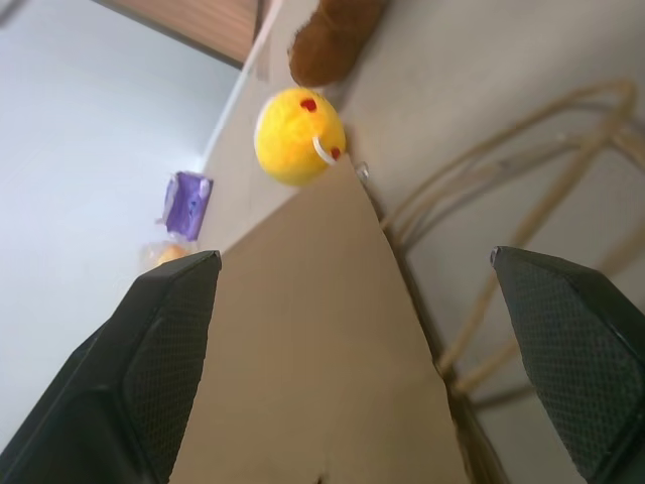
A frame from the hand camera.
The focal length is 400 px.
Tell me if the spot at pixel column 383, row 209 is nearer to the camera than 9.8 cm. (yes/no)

No.

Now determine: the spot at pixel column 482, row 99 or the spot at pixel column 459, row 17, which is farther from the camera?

The spot at pixel column 459, row 17.

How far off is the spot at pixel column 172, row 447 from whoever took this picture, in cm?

Approximately 7.1 cm.

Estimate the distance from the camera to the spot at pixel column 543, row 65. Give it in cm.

Approximately 14.0 cm.

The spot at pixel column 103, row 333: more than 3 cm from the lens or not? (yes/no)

Yes.

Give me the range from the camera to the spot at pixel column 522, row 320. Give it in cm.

Approximately 8.8 cm.

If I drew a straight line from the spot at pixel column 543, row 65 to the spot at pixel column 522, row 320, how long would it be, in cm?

Approximately 10.2 cm.

